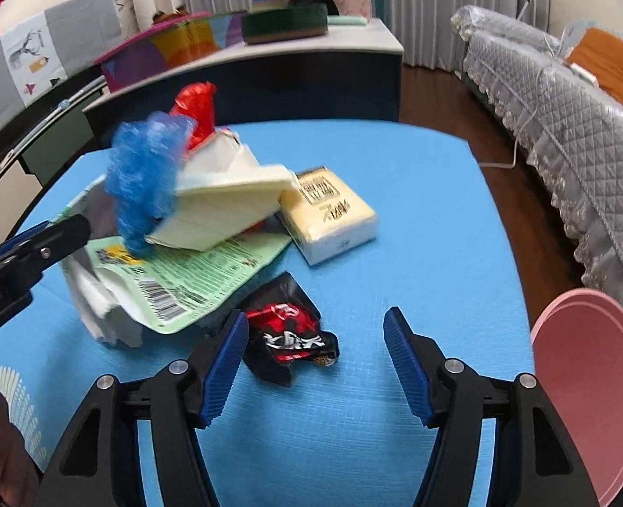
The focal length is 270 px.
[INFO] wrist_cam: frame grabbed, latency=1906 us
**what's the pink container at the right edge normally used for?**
It looks like a bin or bucket, normally used for holding rubbish or other items.

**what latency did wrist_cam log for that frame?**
The logged latency was 1906 us.

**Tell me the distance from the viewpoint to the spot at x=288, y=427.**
Close to 11.8 cm.

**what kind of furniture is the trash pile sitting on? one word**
Table

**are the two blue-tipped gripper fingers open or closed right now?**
They are open, with a wide gap between them.

